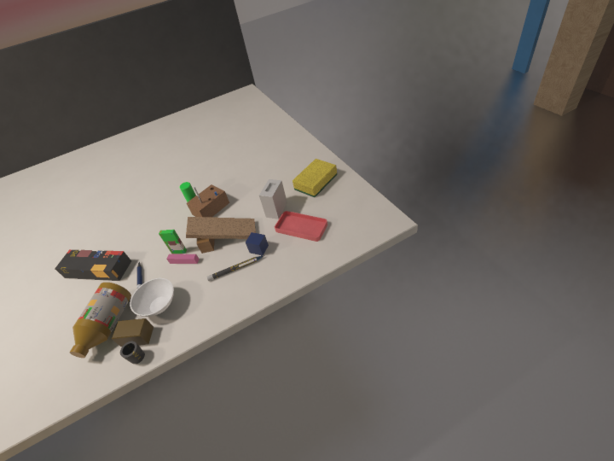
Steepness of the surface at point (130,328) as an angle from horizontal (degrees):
0 deg
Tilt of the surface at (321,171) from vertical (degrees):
89 deg
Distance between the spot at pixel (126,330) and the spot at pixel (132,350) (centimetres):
4 cm
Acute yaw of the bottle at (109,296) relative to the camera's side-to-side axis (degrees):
81 deg
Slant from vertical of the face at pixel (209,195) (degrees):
89 deg
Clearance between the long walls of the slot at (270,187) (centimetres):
2 cm
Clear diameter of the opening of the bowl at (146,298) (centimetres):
9 cm
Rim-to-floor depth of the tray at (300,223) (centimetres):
1 cm
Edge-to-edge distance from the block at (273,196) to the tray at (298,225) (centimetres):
1 cm
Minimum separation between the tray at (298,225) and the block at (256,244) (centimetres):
4 cm
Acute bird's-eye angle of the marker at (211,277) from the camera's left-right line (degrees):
23 deg
